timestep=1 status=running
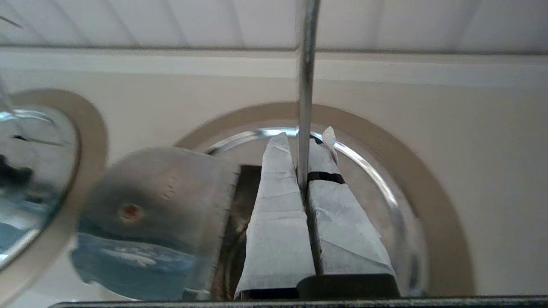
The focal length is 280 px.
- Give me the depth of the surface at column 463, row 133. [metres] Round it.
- 0.27 m
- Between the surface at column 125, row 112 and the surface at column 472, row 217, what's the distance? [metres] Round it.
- 0.40 m
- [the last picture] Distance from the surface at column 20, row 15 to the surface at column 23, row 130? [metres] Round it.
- 0.16 m
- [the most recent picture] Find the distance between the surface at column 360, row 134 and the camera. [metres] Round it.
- 0.28 m
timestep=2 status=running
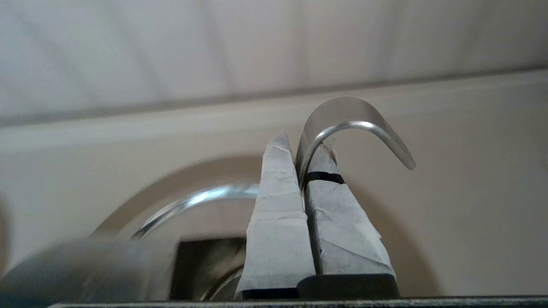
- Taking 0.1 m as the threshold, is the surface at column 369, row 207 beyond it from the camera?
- Yes
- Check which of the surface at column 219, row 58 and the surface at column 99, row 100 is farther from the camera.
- The surface at column 99, row 100
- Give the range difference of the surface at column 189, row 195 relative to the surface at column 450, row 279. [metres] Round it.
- 0.06 m
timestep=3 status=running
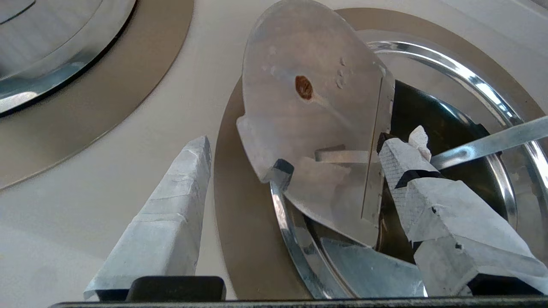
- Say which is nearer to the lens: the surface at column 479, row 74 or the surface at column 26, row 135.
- The surface at column 26, row 135
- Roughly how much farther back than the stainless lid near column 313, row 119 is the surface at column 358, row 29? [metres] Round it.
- 0.08 m
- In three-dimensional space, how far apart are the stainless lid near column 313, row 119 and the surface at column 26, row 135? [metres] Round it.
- 0.17 m
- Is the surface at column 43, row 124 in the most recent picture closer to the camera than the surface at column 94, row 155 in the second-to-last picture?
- Yes
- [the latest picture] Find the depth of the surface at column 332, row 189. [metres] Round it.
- 0.15 m
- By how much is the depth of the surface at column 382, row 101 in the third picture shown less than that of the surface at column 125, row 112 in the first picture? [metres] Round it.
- 0.16 m
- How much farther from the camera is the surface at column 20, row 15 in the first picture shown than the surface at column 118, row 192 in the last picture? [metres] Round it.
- 0.22 m
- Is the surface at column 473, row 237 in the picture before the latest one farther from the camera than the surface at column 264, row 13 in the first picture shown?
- No
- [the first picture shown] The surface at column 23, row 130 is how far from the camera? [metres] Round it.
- 0.37 m
